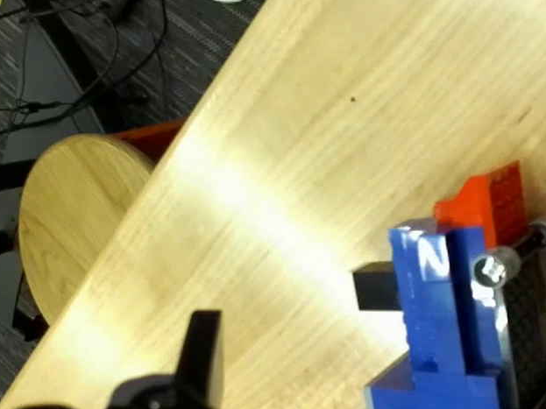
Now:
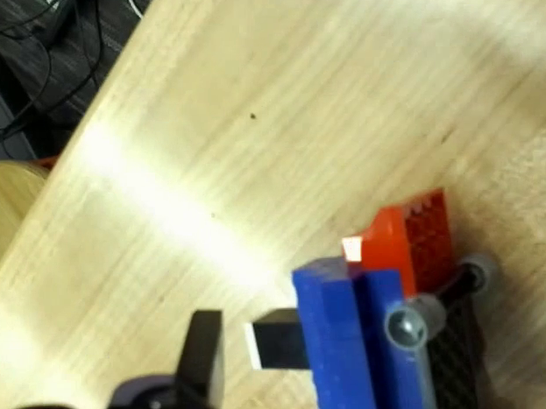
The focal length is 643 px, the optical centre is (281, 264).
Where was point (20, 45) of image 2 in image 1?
[87, 21]
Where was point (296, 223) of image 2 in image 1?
[388, 190]
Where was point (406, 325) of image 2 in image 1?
[488, 270]
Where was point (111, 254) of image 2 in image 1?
[222, 216]
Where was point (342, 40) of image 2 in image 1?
[434, 36]
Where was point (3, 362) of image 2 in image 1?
[120, 309]
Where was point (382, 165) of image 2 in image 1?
[465, 142]
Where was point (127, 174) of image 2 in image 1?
[239, 148]
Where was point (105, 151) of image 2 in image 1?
[220, 127]
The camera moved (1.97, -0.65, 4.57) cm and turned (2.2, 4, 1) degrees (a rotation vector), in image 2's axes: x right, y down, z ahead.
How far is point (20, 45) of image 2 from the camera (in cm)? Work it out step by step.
Match in image 1: (87, 21)
Lens distortion: small
Corrected for the turn = (87, 21) rotated by (-2.2, -4, -1) degrees = (36, 47)
Disparity in x = 36 - 20 = 16 px
Pixels from centre = 36 - 281 = -245 px
Depth = (focal length · move right - pixels from centre · move ahead) / disparity = (643 · 1.97 - (-245) · 4.57) / 16 = (1266.71 - (-1119.65)) / 16 = 2386.36 / 16 = 149.1 cm
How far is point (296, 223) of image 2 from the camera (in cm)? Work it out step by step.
Match in image 1: (388, 190)
Lens distortion: small
Corrected for the turn = (388, 190) rotated by (-2.2, -4, -1) degrees = (341, 214)
Disparity in x = 341 - 296 = 45 px
Pixels from centre = 341 - 281 = 60 px
Depth = (focal length · move right - pixels from centre · move ahead) / disparity = (643 · 1.97 - 60 · 4.57) / 45 = (1266.71 - 274.2) / 45 = 992.51 / 45 = 22.1 cm
